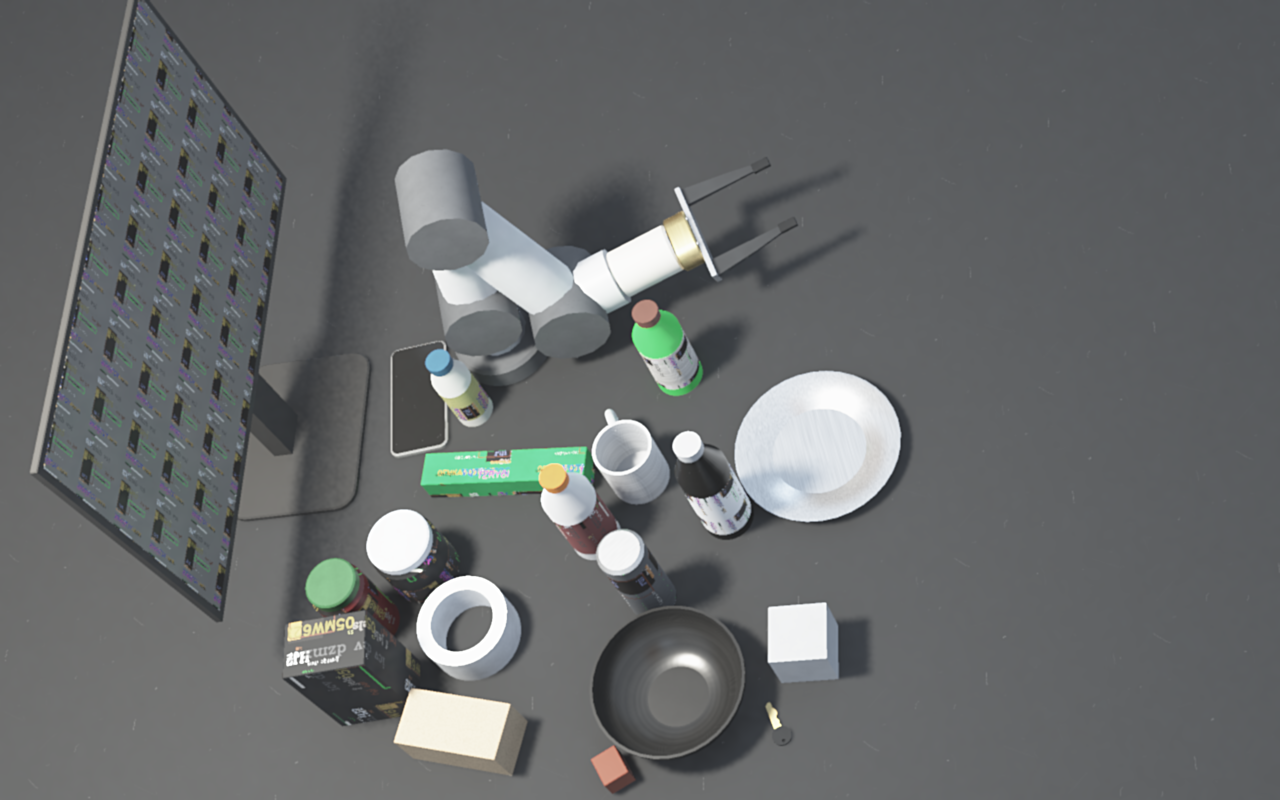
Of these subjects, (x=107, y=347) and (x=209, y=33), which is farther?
(x=209, y=33)

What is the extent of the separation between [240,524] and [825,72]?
3.039 ft

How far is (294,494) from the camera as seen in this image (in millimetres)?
2302

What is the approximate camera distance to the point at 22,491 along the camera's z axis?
2.44 meters

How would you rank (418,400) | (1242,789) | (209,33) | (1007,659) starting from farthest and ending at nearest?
(209,33) > (418,400) > (1007,659) > (1242,789)

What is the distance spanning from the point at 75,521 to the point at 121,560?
0.10 meters

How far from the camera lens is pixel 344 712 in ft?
6.90

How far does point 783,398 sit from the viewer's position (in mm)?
2163

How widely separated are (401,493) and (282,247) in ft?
1.46

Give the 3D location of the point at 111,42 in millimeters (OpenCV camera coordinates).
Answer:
(-789, -534, 2811)

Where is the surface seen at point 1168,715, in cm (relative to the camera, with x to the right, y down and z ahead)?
(52.6, 31.4, 187.4)

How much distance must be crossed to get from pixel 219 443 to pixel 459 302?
12.47 inches

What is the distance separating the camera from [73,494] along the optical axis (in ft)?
6.03

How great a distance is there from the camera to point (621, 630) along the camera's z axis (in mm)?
2040

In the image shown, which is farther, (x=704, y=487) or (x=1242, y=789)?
(x=704, y=487)

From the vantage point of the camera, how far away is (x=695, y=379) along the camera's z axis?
2211 millimetres

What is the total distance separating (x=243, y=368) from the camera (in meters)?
2.21

